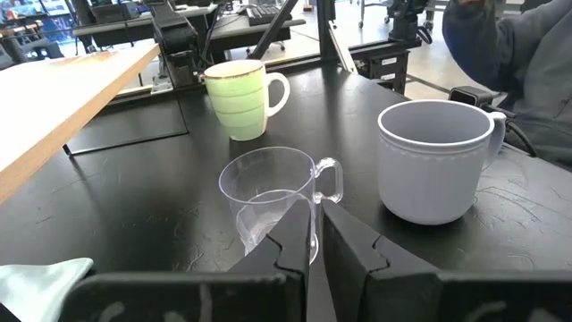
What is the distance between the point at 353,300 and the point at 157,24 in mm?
660

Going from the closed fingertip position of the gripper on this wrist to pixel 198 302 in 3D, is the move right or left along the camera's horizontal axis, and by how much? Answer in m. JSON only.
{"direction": "left", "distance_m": 0.021}

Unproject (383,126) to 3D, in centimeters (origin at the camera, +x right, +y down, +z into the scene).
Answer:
(8.1, -3.2, 24.6)

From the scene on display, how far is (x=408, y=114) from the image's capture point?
26.5 centimetres

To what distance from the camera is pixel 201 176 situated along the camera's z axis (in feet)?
1.21

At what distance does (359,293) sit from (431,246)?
201mm

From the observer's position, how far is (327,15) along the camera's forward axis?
2.334ft

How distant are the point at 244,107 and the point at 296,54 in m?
0.51

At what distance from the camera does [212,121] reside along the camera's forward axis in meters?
0.53

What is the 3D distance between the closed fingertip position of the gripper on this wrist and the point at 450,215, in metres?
0.18

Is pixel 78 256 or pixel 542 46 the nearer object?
pixel 78 256

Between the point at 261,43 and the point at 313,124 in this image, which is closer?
the point at 313,124

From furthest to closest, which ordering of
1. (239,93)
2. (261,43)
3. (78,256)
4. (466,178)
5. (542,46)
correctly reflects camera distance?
(261,43) → (542,46) → (239,93) → (78,256) → (466,178)

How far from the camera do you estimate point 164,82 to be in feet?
2.39

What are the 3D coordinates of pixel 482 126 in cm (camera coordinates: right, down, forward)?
(15.3, -2.9, 22.6)

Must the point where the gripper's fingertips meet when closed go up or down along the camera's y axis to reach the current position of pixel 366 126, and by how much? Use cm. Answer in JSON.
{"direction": "up", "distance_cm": 7.3}

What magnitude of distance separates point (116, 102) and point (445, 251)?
2.384ft

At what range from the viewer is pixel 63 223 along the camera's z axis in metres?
0.33

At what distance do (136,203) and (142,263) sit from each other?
103 millimetres

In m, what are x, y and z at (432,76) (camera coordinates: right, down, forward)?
(1.446, -0.879, 2.894)

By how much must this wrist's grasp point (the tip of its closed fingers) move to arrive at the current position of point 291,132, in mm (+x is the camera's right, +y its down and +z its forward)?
(-5, -65, 324)

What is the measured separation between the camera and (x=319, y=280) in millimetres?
220

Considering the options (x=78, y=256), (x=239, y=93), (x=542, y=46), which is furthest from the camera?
(x=542, y=46)

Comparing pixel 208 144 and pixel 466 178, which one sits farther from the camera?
pixel 208 144

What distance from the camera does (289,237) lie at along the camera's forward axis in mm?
74

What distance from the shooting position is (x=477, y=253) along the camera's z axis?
0.731 feet

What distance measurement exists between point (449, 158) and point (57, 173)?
1.711 ft
